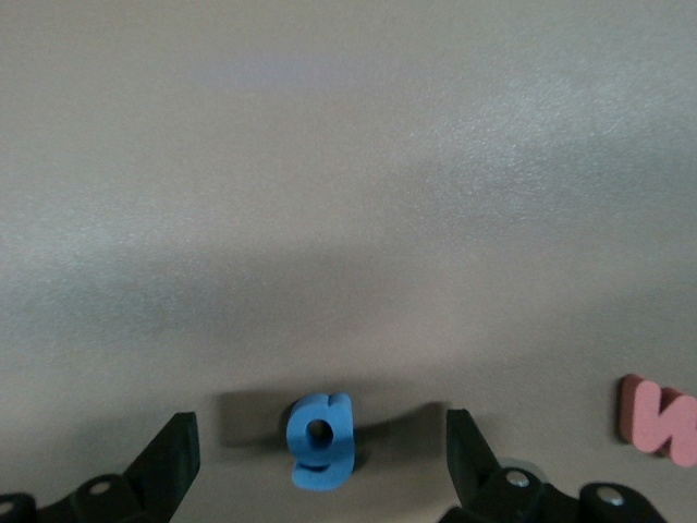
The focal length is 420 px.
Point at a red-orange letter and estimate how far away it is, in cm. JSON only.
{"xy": [658, 421], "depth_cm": 14.7}
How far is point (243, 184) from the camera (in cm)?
14.8
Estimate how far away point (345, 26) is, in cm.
14.2
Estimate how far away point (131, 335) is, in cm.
15.5
